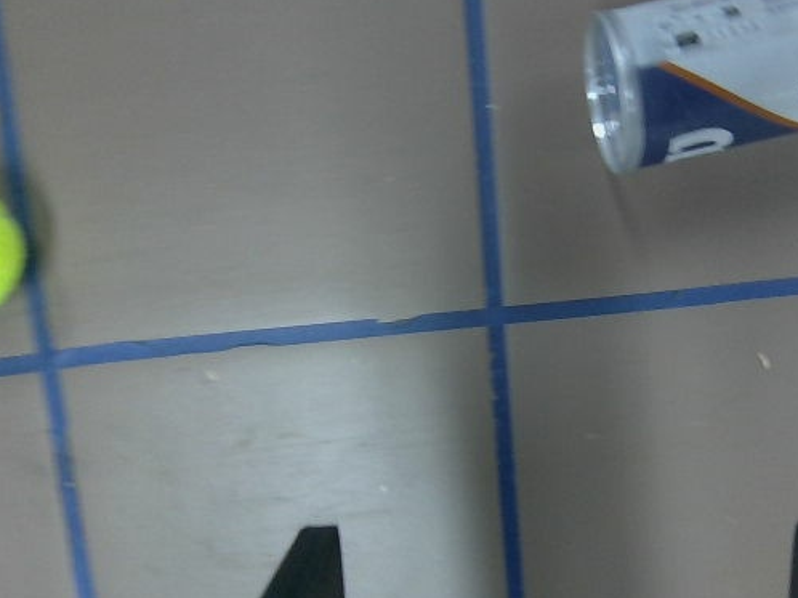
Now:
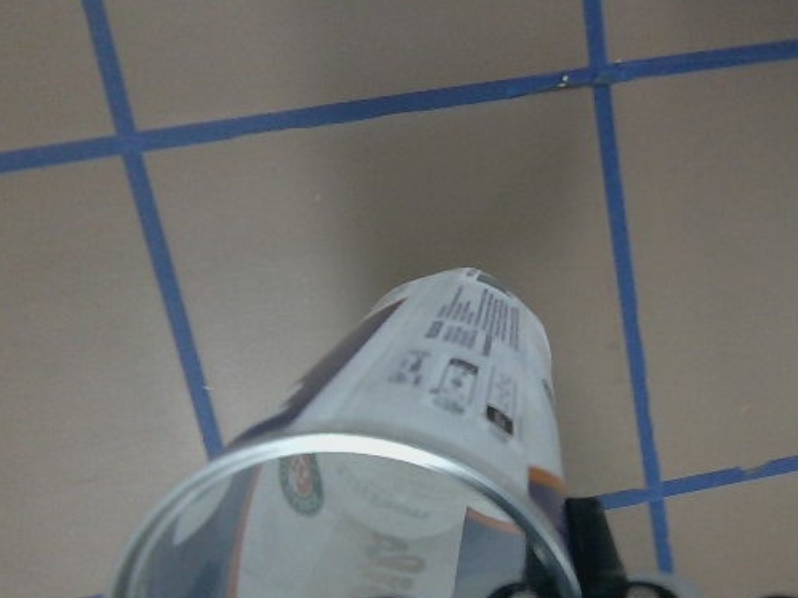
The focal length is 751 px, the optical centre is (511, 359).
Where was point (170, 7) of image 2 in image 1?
out of view
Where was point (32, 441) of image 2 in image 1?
[306, 143]
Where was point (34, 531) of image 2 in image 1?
[293, 242]
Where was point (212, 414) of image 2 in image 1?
[487, 134]
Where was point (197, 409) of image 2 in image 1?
[474, 127]
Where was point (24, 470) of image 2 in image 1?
[293, 174]
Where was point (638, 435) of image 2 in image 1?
out of view
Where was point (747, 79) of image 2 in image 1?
out of view
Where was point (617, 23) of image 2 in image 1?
out of view
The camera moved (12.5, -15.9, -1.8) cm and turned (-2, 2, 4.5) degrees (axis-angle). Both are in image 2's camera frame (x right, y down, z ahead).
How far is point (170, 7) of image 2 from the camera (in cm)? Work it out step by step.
Same point in image 1: out of view, so can't triangulate
Depth by eye ≈ 36.2 cm
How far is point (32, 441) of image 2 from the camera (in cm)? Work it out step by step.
Same point in image 1: (306, 143)
Lens distortion: small
With the camera's turn undone = (306, 143) rotated by (2, -2, -4.5) degrees = (257, 130)
Disparity in y = 130 - 441 = -311 px
Pixels from centre = 130 - 359 = -229 px
Depth = (focal length * move down - pixels from centre * move ahead) / disparity = (751 * (-15.9) - (-229) * (-1.8)) / (-311) = (-11940.9 - 412.2) / (-311) = -12353.1 / (-311) = 39.7 cm
